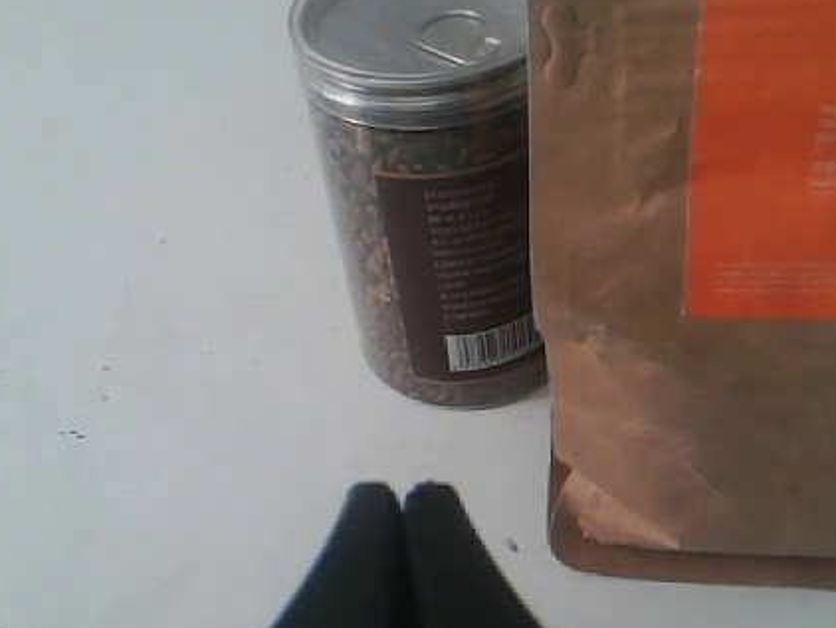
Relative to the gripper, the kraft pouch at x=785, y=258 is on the right.
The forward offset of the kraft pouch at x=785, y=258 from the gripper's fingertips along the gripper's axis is 8 cm.
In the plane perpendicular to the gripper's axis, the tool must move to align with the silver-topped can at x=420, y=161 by 1 cm right and 2 cm up.
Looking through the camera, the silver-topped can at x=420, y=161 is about 24 cm away.
